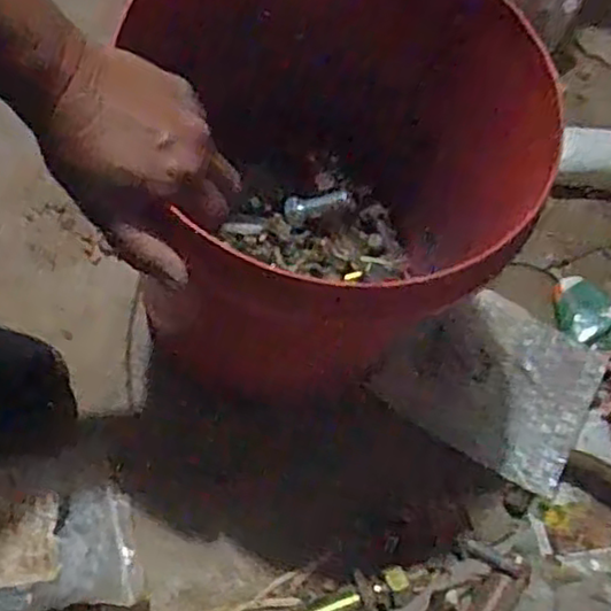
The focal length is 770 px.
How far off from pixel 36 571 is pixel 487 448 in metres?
0.333

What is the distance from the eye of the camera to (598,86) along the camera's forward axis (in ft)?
2.537

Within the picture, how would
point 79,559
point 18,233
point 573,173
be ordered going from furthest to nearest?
point 573,173
point 18,233
point 79,559

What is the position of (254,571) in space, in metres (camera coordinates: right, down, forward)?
(-0.036, 0.187, 0.535)

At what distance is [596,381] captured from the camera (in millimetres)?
629

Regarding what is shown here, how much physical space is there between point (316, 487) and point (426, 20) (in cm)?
32.6

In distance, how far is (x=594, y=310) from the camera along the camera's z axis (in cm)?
65.9

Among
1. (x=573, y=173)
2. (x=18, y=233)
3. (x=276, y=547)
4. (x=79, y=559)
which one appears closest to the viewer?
(x=79, y=559)

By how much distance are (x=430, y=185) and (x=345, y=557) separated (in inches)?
10.96

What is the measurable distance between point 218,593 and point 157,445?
0.114 m

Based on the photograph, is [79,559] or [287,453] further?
[287,453]

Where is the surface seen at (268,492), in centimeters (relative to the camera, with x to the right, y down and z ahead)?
(-2.8, 13.7, 56.2)

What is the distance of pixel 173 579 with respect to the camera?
0.525 m

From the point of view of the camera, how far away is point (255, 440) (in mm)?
578

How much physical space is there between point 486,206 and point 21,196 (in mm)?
372

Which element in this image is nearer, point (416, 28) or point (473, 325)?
point (416, 28)

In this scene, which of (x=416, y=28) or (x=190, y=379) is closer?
(x=416, y=28)

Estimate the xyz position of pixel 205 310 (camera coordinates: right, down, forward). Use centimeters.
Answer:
(-7.9, 0.4, 59.8)

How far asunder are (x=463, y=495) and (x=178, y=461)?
0.209 metres

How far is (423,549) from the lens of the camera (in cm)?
55.1

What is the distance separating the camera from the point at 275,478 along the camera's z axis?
56.7cm

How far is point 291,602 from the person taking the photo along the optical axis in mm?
526

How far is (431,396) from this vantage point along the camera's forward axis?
1.956 ft
